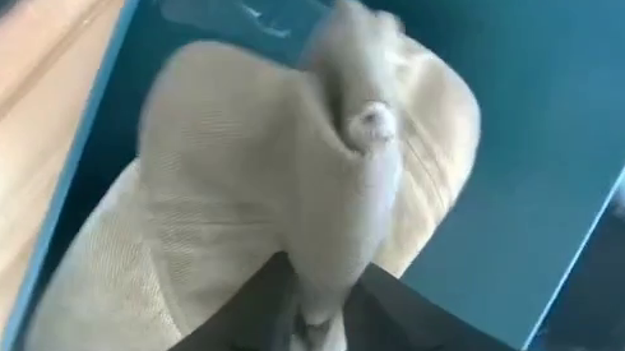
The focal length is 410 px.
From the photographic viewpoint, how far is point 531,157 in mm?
175

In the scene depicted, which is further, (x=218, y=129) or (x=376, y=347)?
(x=218, y=129)

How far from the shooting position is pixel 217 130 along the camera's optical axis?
0.108 meters

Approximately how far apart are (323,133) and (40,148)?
129 mm

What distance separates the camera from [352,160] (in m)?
0.088

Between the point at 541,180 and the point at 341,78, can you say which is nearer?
the point at 341,78

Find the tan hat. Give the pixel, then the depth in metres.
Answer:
(257, 222), 0.111 metres

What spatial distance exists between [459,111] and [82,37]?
139 millimetres

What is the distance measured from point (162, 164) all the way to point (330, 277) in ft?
0.186

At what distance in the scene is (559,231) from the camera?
0.164 metres

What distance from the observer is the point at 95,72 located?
0.161 m

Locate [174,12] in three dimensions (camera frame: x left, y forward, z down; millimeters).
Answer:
(58, 173, -68)

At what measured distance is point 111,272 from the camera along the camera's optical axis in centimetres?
12.5

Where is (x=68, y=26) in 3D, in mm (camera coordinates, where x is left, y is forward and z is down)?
(92, 152, -56)

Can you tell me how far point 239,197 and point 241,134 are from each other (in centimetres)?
1.7

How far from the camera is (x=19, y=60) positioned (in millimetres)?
146

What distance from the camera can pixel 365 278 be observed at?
3.51 inches

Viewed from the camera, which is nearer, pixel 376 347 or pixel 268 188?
pixel 376 347
